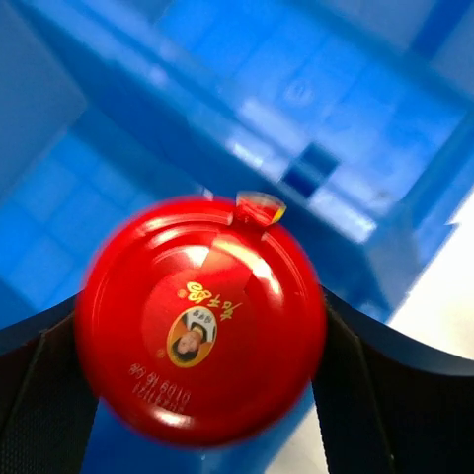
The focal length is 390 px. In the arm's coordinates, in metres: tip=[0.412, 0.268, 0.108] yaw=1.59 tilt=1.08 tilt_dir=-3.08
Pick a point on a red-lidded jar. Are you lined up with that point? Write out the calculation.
Red-lidded jar: at (201, 323)
Spot straight below the gripper: (209, 285)
Error right in the picture ≈ 0.004 m
Error up in the picture ≈ -0.013 m
Picture right, in the arm's axes = (cos(yaw), sin(yaw)) = (cos(1.59), sin(1.59)) = (-0.019, 1.000)
Picture up, in the arm's axes = (-sin(yaw), cos(yaw)) = (-1.000, -0.019)
Move = error right × picture right + error up × picture up = 0.004 × (-0.019, 1.000) + (-0.013) × (-1.000, -0.019) = (0.013, 0.004) m
Target = tip + move = (0.412, 0.268) + (0.013, 0.004) = (0.425, 0.272) m
Distance to move = √(0.013² + 0.004²) = 0.014 m
Lined up (within 0.02 m)? 0.014 < 0.02, so yes
